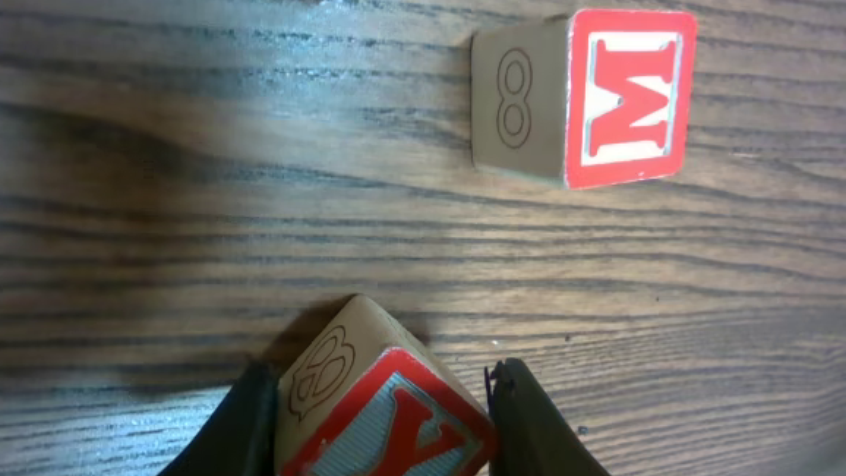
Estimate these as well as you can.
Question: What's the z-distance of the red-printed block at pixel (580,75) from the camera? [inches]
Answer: Depth: 3.2 inches.

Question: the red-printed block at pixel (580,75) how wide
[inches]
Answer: Just about 1.6 inches.

